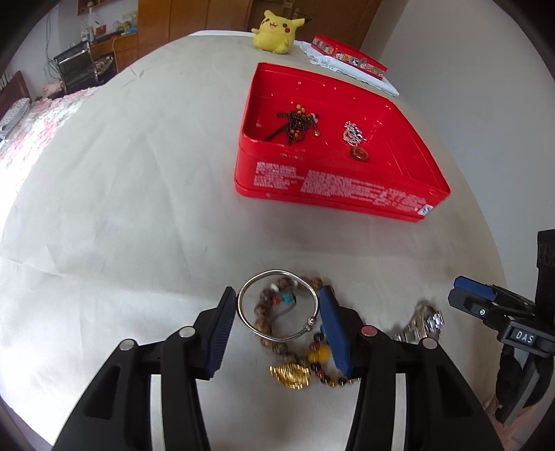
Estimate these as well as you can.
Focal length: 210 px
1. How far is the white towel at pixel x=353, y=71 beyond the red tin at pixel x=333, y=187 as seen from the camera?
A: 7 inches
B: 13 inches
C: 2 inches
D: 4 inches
B: 13 inches
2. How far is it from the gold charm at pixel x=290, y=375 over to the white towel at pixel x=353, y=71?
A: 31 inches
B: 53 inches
A: 31 inches
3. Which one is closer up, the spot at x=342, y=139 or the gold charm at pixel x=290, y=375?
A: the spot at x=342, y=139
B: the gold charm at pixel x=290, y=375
B: the gold charm at pixel x=290, y=375
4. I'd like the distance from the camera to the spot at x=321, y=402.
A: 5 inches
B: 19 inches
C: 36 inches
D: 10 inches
A: 5 inches
